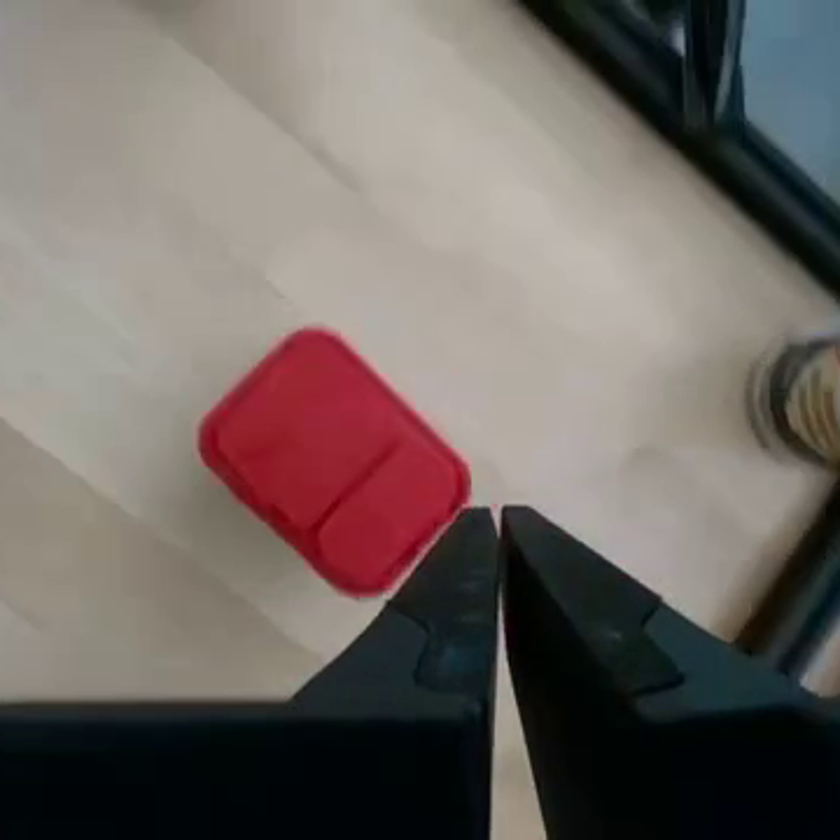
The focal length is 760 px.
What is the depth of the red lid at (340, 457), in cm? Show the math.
Physical size ~ 4.6 cm
Edge pixels: (272, 526), (399, 399)
Size in pixels = sqrt((399 - 272)**2 + (526 - 399)**2) = 180 px
Distance = focal length * physical size / size in pixels = 760 * 4.6 / 180 = 19.4 cm
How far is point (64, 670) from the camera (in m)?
0.256
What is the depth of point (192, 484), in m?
0.265
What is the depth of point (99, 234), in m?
0.261
